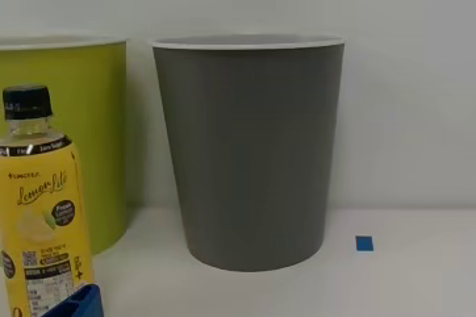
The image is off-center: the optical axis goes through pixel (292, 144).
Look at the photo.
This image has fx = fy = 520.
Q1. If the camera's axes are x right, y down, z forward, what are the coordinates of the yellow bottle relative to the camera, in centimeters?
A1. (-18.0, 2.7, 36.1)

